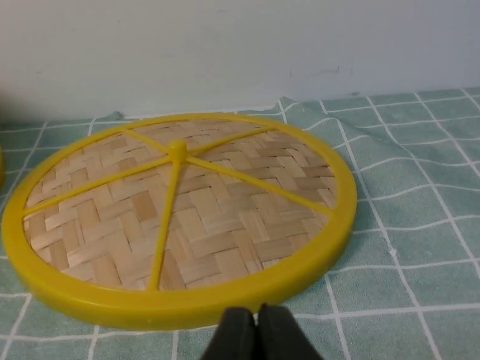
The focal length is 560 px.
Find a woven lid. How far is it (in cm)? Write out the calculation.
Location: (179, 201)
Opposite edges: (19, 216), (338, 189)
Size in pixels = √((338 - 19)² + (216 - 189)²) = 320 px
Actual size ≈ 22.6 cm
Distance from the camera = focal length × actual size / size in pixels = 560 × 22.6 / 320 = 39.5 cm
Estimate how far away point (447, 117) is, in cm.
52.2
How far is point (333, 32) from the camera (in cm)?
53.0
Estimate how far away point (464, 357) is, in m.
0.294
